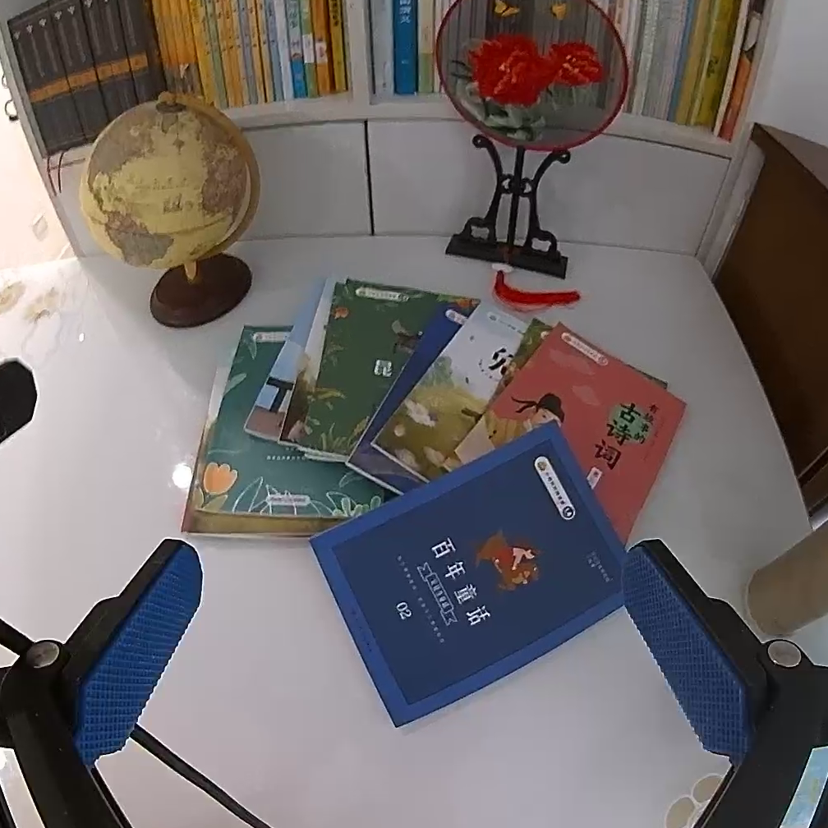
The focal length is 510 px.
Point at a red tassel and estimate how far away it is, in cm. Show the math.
Pixel: (517, 298)
Edges: (493, 284), (563, 305)
Apparent size = √((563 − 493)² + (305 − 284)²) = 73 px
Actual size ≈ 8.5 cm
Distance from the camera = focal length × actual size / apparent size = 510 × 8.5 / 73 = 59.4 cm
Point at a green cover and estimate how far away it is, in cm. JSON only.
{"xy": [253, 484], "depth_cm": 40.4}
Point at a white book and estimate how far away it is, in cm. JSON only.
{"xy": [385, 61], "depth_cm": 48.6}
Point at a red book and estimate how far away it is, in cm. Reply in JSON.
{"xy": [618, 416], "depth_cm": 44.1}
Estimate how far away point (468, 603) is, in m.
0.340
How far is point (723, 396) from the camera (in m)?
0.472
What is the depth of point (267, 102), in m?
0.524
